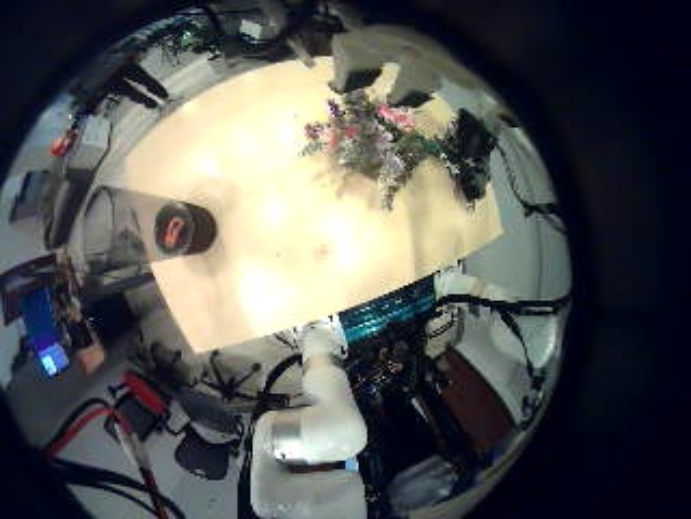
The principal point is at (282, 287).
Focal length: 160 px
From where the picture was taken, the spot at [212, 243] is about 0.367 m away.
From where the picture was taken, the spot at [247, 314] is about 0.409 m away.
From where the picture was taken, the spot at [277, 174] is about 0.313 m away.
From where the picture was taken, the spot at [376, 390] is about 0.576 m away.
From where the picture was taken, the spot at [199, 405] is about 0.889 m away.
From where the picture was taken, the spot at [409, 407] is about 0.506 m away.
